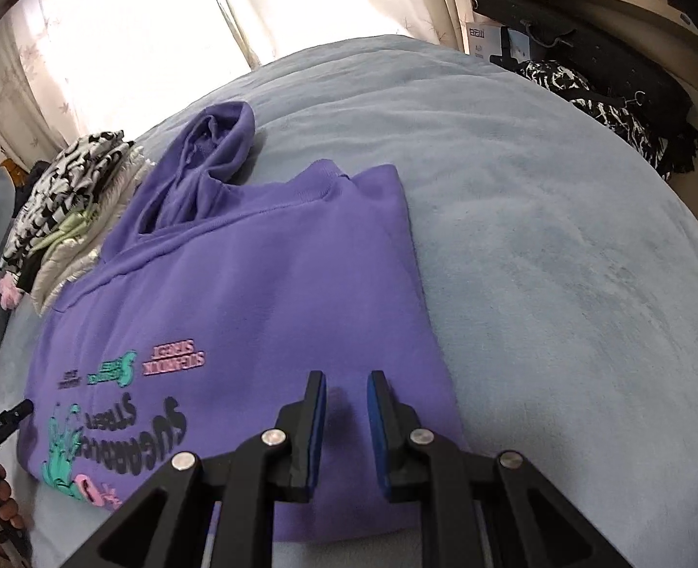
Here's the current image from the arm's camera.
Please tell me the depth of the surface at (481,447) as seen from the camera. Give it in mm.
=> 110
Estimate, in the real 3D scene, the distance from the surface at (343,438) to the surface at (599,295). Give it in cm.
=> 16.8
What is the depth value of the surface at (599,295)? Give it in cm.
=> 13.3
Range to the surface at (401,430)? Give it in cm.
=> 8.3
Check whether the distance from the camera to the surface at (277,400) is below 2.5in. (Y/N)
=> N
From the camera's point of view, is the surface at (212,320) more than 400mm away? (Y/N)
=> N
